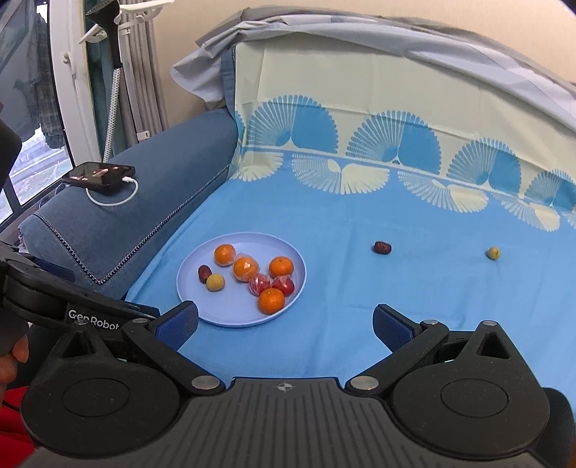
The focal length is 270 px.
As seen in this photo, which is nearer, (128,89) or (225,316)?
(225,316)

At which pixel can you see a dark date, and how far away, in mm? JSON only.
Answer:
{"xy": [382, 247], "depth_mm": 457}

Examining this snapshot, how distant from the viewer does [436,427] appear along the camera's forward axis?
38 millimetres

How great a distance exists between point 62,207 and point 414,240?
25.09 inches

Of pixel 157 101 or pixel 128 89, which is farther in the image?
pixel 157 101

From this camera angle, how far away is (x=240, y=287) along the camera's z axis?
40.5 cm

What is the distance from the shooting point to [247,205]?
610 millimetres

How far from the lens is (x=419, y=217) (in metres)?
0.546

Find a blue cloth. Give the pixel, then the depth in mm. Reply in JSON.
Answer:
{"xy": [360, 288], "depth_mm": 401}

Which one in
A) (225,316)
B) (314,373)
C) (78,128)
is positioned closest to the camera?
(314,373)

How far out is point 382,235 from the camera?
0.504 metres

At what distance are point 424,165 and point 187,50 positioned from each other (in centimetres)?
99.4

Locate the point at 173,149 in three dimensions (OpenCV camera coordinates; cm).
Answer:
(-25.0, -20.5, 53.7)

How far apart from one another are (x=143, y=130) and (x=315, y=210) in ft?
2.383

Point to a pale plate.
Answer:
(202, 310)

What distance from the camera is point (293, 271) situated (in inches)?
16.62

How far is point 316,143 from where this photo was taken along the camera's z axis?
72.7 cm

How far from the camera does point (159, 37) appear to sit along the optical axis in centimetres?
81.8

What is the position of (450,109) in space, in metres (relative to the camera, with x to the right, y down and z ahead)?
(0.455, -0.368, 0.580)

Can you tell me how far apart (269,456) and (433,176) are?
0.799 metres

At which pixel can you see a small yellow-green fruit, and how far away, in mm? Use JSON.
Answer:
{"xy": [493, 253], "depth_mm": 421}
